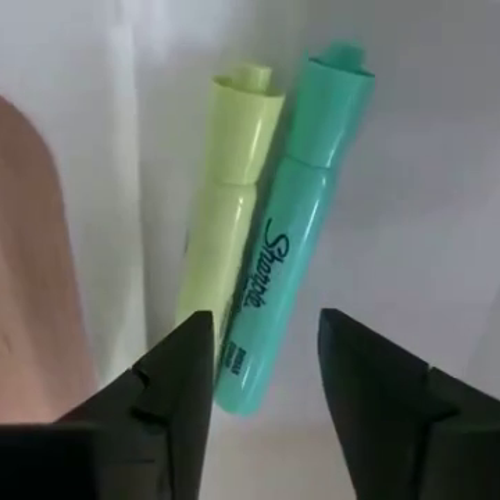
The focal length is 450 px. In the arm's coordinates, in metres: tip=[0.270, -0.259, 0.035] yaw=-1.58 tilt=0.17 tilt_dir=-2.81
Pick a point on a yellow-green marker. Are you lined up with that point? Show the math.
Yellow-green marker: pixel (245, 110)
Where the gripper would land: (256, 275)
Error right in the picture ≈ -0.004 m
Error up in the picture ≈ 0.046 m
Picture right, in the arm's axes = (cos(yaw), sin(yaw)) = (cos(-1.58), sin(-1.58)) = (-0.009, -1.000)
Picture up, in the arm's axes = (-sin(yaw), cos(yaw)) = (1.000, -0.009)
Move = error right × picture right + error up × picture up = -0.004 × (-0.009, -1.000) + 0.046 × (1.000, -0.009) = (0.046, 0.004) m
Target = tip + move = (0.270, -0.259) + (0.046, 0.004) = (0.316, -0.255) m
Distance to move = √(0.046² + 0.004²) = 0.046 m
Lined up (within 0.02 m)? 0.046 ≥ 0.02, so no
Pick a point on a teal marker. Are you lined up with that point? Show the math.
Teal marker: pixel (335, 88)
Where the gripper would land: (256, 275)
Error right in the picture ≈ 0.017 m
Error up in the picture ≈ 0.051 m
Picture right, in the arm's axes = (cos(yaw), sin(yaw)) = (cos(-1.58), sin(-1.58)) = (-0.009, -1.000)
Picture up, in the arm's axes = (-sin(yaw), cos(yaw)) = (1.000, -0.009)
Move = error right × picture right + error up × picture up = 0.017 × (-0.009, -1.000) + 0.051 × (1.000, -0.009) = (0.051, -0.017) m
Target = tip + move = (0.270, -0.259) + (0.051, -0.017) = (0.321, -0.276) m
Distance to move = √(0.051² + (-0.017)²) = 0.054 m
Lined up (within 0.02 m)? 0.054 ≥ 0.02, so no
